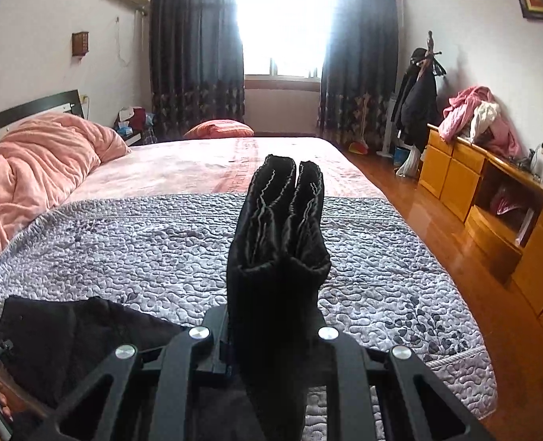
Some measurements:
point column 203, row 105 depth from viewpoint: 10 feet
camera proximity point column 378, row 99 vs point column 346, row 169: point column 346, row 169
closer to camera (point column 215, row 30 vs the quilted bedspread near column 143, row 254): the quilted bedspread near column 143, row 254
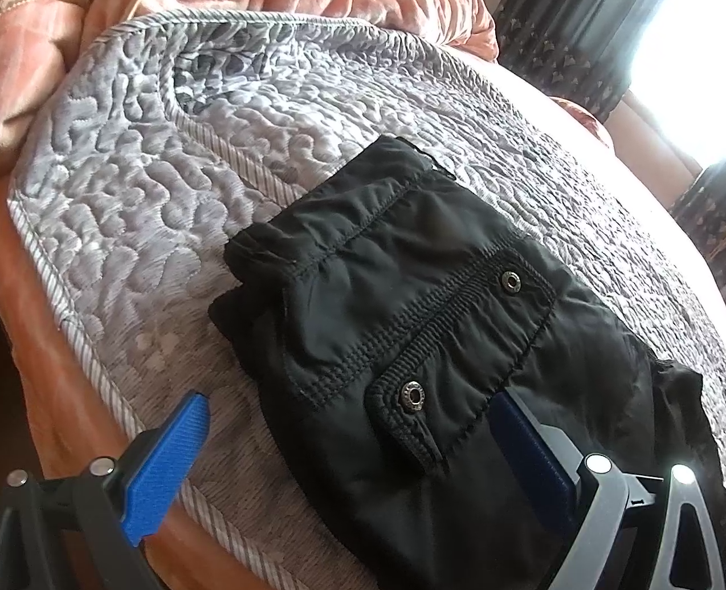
point column 566, row 74 depth from viewpoint: 7 feet
camera proximity the grey quilted mat near column 133, row 200 vs point column 168, row 536: point column 168, row 536
closer to camera (point column 390, row 66 vs point column 505, row 73): point column 390, row 66
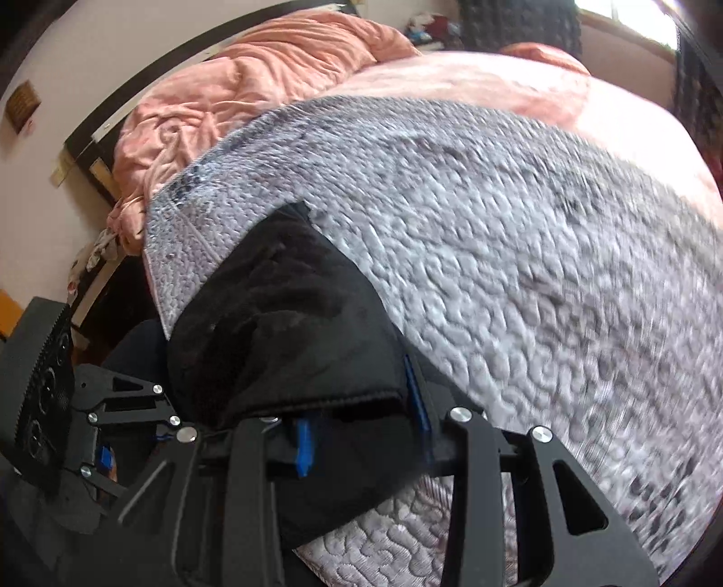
the rumpled salmon-pink blanket near column 253, row 77 depth from viewpoint: 2 feet
camera proximity the bedspread near column 542, row 253 vs point column 192, row 218: the bedspread near column 542, row 253
closer to camera (point column 186, row 108 vs point column 576, row 230): point column 576, row 230
